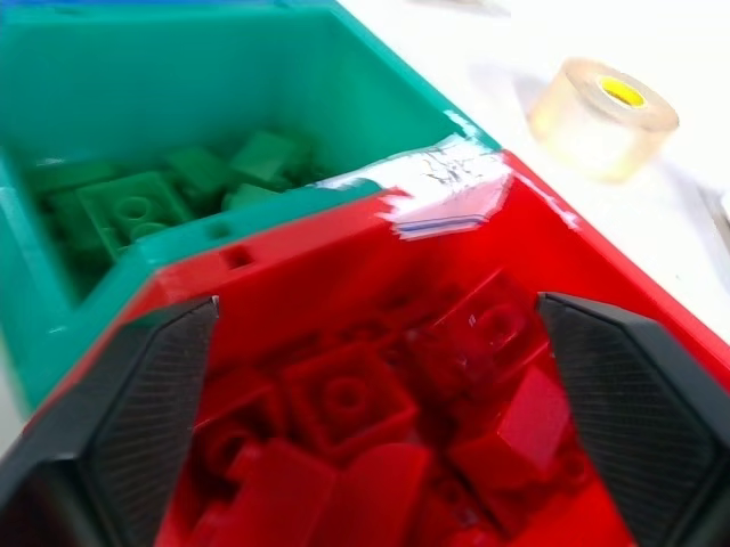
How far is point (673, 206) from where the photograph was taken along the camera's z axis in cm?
35.3

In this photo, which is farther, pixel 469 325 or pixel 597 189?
pixel 597 189

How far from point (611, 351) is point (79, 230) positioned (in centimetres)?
17.0

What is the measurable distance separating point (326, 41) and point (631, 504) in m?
0.210

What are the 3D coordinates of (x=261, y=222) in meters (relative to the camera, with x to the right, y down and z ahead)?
(-0.026, -0.013, 0.120)

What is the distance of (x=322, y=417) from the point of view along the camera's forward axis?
0.443 feet

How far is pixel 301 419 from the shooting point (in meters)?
0.133

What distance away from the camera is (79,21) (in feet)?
0.502

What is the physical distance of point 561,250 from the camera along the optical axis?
170 mm

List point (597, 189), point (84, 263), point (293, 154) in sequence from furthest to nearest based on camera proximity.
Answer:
point (597, 189)
point (293, 154)
point (84, 263)

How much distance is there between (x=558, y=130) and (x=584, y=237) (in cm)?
22.8

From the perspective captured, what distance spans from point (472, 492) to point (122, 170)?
0.188 metres

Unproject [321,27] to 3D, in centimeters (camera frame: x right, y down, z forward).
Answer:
(-1.7, -11.3, 20.6)

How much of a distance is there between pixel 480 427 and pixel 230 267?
0.095 meters

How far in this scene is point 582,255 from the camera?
6.48 inches

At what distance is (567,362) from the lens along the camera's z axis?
90 millimetres

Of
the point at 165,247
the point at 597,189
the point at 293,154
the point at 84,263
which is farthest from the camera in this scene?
the point at 597,189

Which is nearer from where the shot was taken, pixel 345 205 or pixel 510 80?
pixel 345 205

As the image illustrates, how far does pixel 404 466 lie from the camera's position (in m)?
0.122

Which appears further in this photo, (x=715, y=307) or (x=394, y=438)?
(x=715, y=307)

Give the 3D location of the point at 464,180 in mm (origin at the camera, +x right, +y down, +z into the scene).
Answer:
(37, -32, 155)

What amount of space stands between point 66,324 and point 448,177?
121mm

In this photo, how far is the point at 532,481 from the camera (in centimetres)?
13.8
